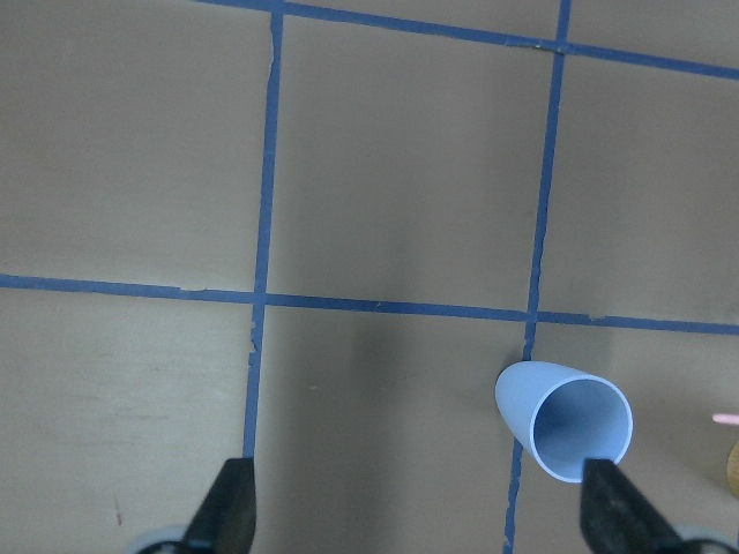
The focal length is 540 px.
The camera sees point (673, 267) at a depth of 499 mm.
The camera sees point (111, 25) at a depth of 420 mm.
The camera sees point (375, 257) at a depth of 461 mm.
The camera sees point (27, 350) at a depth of 429 mm.
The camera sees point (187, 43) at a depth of 428 mm.
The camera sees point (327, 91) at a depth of 446 mm.
